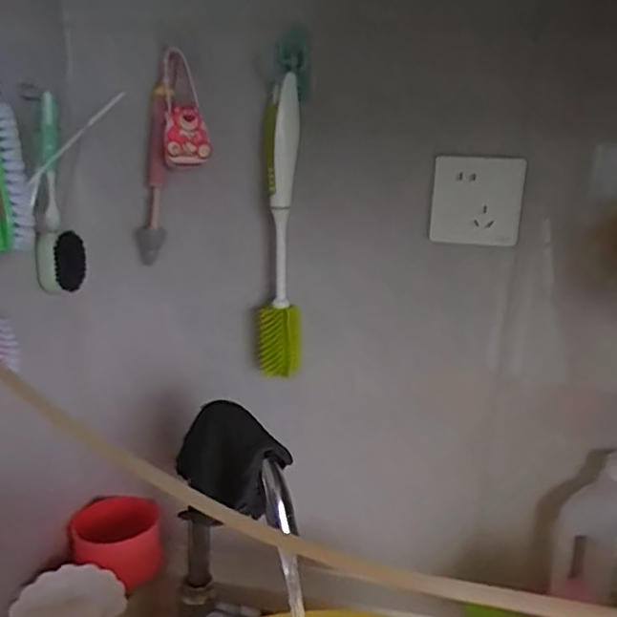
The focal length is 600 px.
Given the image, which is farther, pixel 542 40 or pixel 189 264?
pixel 189 264

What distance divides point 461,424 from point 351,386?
136mm

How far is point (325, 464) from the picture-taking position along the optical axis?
2.394 ft

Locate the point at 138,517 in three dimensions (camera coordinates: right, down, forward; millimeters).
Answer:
(-207, 254, 735)

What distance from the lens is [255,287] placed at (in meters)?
0.729

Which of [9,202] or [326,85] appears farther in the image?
[326,85]

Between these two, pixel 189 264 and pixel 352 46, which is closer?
pixel 352 46

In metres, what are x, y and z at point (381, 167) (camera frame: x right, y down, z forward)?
(0.079, -0.152, 0.650)

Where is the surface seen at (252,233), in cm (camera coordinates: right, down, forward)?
(-6.5, -8.7, 69.8)

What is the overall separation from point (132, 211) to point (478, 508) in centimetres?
52.8

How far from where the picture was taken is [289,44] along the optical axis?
0.609 m

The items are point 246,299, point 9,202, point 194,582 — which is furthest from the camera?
point 246,299

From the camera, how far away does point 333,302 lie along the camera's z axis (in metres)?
0.699

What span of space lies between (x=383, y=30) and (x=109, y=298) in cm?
40.3

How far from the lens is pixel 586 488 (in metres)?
0.638

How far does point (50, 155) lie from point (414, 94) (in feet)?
1.220

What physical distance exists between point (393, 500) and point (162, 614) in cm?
31.8

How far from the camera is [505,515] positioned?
2.280ft

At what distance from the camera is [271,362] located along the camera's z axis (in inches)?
26.32

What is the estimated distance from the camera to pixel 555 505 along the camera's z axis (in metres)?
0.658

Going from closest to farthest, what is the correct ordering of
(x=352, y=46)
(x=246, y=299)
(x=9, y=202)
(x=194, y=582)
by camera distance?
(x=9, y=202) < (x=352, y=46) < (x=194, y=582) < (x=246, y=299)

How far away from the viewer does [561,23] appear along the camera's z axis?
23.49 inches

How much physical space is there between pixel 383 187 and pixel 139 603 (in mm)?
563
